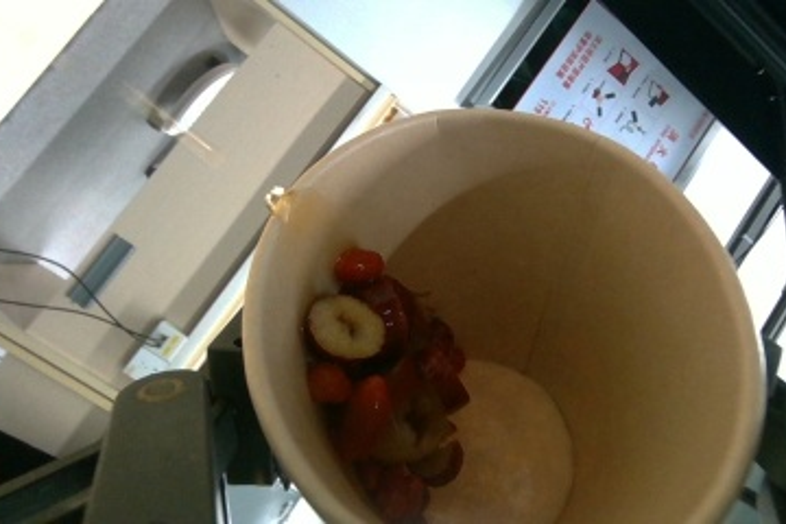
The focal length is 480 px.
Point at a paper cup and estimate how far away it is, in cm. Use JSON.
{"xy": [520, 221], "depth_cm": 11.7}
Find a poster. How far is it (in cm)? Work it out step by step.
Location: (605, 88)
Edge pixels: (553, 53), (689, 151)
Span in the image = √((689 - 553)² + (151 - 53)²) = 168 px
Real span ≈ 57.8 cm
Depth = focal length × real span / span in the image = 480 × 57.8 / 168 = 165.1 cm
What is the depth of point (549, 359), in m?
0.15
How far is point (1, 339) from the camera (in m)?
1.27
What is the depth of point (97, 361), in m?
1.30
